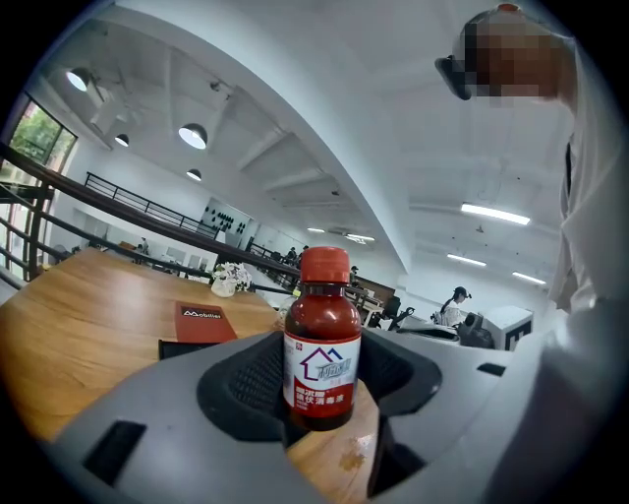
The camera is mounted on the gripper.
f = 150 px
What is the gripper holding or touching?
A small dark-red bottle
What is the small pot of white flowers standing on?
The small pot of white flowers is on the wooden table.
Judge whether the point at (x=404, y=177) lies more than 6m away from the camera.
nope
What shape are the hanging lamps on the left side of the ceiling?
Dome-shaped
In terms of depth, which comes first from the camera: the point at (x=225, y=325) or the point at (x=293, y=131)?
the point at (x=225, y=325)
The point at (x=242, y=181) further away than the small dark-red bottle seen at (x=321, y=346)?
yep
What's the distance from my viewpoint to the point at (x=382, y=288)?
around 5.43m
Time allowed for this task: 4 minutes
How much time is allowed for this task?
The time allowed for this task is 4 minutes.
